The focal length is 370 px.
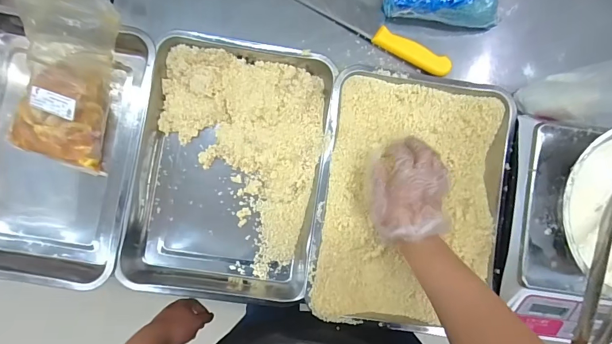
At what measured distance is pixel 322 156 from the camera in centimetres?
56.2

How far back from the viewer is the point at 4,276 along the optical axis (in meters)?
0.526

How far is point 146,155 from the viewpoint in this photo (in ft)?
1.837

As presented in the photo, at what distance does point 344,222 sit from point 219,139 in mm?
234

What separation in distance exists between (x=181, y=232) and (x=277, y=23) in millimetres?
371

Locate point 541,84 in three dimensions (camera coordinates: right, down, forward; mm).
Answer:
(365, -136, 578)

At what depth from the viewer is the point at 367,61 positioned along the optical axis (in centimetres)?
61.2

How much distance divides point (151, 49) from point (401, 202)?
42.2cm

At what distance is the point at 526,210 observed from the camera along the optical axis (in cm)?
52.4

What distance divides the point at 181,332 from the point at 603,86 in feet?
2.398

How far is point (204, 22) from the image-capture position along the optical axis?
0.609 m

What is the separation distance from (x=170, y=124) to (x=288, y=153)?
191 millimetres

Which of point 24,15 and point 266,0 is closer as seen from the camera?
point 24,15

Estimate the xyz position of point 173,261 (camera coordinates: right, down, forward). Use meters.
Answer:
(-0.210, 0.142, 0.589)

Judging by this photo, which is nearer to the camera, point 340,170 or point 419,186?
point 419,186

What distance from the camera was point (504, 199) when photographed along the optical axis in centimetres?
56.9

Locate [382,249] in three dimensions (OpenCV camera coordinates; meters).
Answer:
(0.117, 0.119, 0.575)

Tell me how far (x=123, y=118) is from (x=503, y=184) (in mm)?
602

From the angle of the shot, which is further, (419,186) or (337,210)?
(337,210)

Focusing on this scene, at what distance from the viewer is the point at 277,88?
1.883 feet

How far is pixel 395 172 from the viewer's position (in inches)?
19.86
